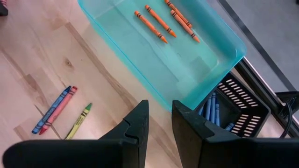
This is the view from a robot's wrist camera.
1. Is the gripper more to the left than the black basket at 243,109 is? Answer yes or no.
yes
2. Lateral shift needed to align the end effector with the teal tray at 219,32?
right: 12.9 cm
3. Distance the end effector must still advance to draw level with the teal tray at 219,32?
approx. 21.9 cm
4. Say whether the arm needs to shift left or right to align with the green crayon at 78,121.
left
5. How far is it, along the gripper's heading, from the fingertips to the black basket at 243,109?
approx. 17.5 cm
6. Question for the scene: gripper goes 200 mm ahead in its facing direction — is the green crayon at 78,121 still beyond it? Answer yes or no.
no
